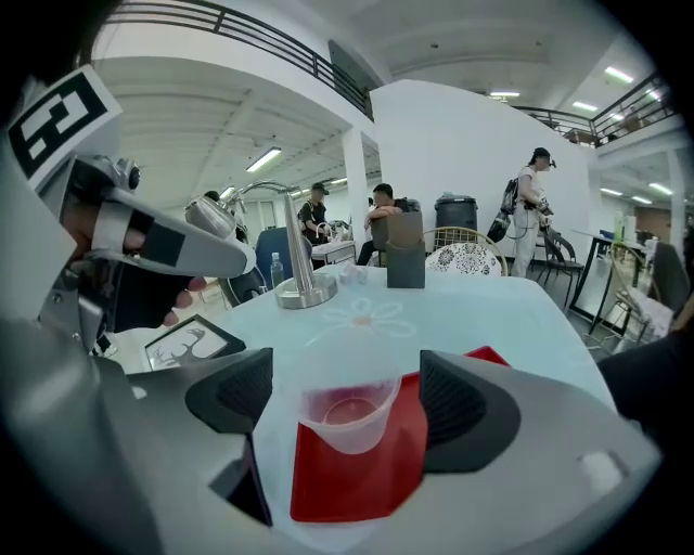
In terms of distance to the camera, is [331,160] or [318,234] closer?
[318,234]

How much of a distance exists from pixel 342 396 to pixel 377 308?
173mm

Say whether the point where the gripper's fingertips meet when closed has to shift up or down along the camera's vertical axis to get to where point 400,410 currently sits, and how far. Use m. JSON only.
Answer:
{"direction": "down", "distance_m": 0.062}

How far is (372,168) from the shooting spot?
14.799 feet

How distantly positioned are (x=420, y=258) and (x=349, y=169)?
8.693ft

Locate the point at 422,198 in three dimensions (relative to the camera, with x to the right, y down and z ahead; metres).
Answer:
(1.341, -1.294, 2.573)

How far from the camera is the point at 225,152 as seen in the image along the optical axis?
2.294m

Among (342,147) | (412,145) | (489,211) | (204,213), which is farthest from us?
(342,147)

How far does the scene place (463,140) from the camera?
1877 millimetres

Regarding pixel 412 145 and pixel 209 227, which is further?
pixel 412 145

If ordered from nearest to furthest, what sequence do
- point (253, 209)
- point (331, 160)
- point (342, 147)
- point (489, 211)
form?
point (489, 211) → point (342, 147) → point (331, 160) → point (253, 209)

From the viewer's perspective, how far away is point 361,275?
0.396m

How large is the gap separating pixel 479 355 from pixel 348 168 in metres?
2.883

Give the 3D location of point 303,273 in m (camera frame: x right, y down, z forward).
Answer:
(-0.092, 0.002, 0.349)

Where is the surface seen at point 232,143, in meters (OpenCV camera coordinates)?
(-2.013, -2.310, 2.122)

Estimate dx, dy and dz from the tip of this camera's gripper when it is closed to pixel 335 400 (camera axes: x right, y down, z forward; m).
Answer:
(-0.002, 0.061, 0.019)

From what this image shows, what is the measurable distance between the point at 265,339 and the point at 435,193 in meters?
3.109

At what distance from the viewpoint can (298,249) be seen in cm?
33.8

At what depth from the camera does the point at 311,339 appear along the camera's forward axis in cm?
22.5

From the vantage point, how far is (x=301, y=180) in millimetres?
4819

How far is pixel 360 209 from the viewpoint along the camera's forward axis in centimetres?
248.7

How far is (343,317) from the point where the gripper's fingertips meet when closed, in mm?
167

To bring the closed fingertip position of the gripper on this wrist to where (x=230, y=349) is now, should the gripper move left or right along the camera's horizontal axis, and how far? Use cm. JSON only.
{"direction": "left", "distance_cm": 16.1}

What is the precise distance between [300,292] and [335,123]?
9.142ft

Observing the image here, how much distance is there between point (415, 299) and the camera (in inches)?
11.40

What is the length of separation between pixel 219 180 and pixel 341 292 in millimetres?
5295

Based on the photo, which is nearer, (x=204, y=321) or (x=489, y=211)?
(x=204, y=321)
